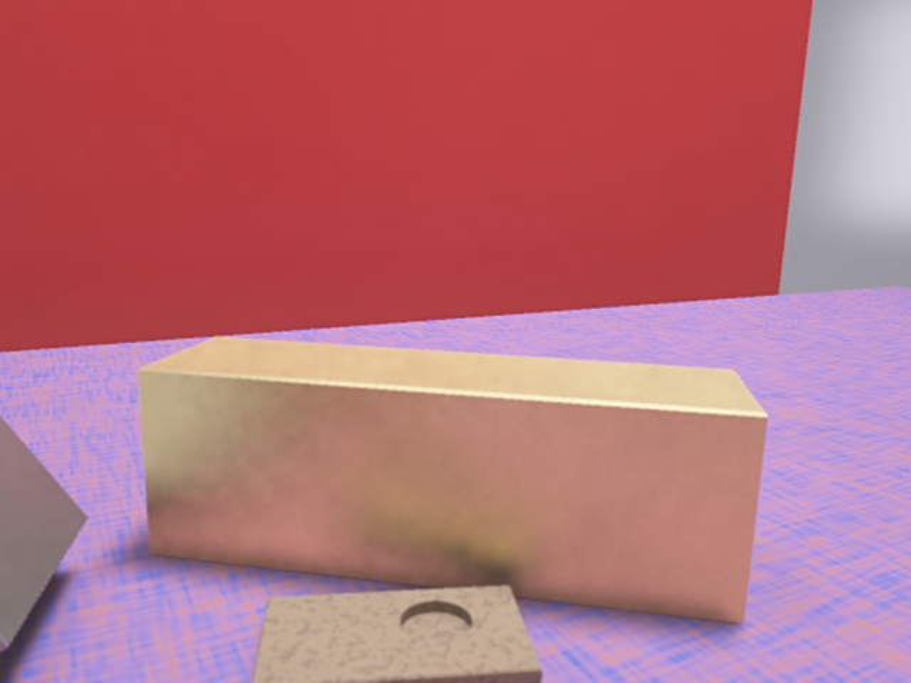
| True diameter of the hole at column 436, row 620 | 2.0 cm |
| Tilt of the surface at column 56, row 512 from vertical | 33° |
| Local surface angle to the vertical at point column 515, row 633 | 90° |
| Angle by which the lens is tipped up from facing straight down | 78° |
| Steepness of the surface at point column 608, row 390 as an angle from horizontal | 0° |
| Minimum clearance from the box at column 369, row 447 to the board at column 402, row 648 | 0.7 cm |
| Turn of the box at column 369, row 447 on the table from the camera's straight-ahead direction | 80° |
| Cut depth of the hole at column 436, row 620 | 0.4 cm |
